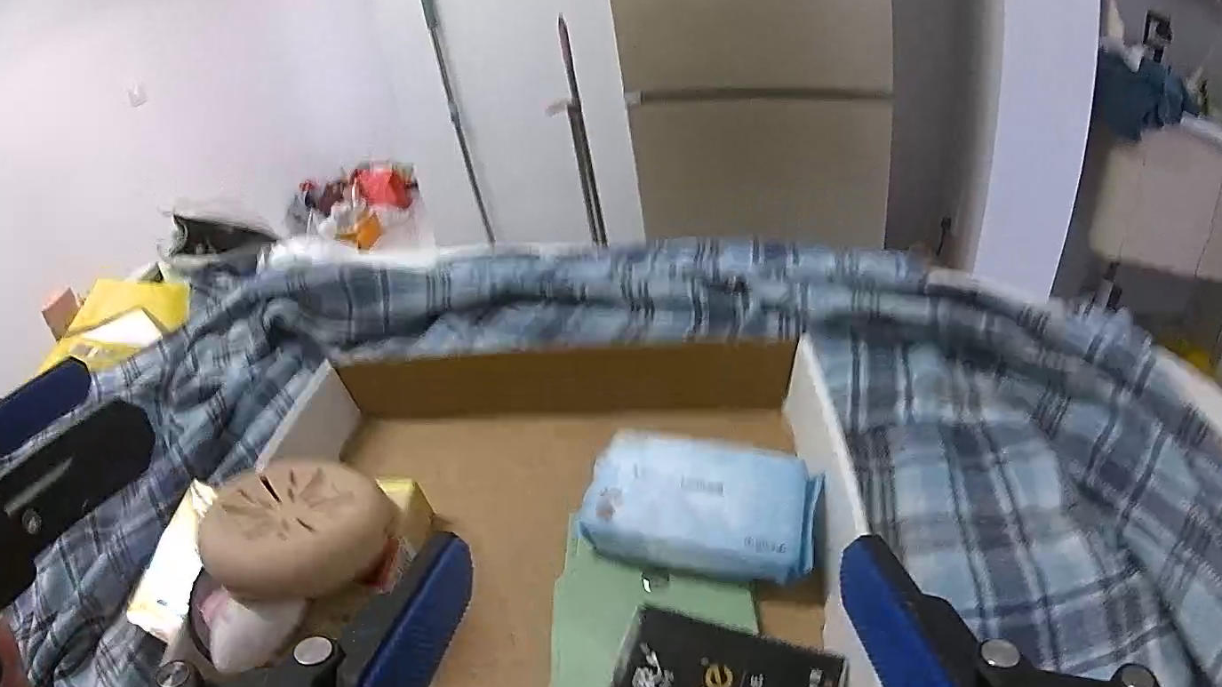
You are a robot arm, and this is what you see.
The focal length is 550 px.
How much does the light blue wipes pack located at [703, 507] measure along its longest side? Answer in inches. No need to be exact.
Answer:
3
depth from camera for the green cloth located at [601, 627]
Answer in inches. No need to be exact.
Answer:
7
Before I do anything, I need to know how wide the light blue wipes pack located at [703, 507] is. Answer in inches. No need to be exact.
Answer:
2
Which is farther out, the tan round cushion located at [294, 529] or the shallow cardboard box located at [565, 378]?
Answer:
shallow cardboard box
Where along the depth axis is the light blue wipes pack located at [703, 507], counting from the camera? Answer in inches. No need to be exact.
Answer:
7
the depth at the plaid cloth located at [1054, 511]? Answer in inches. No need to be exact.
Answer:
7
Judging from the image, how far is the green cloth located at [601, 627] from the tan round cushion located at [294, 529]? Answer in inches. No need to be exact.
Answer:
4
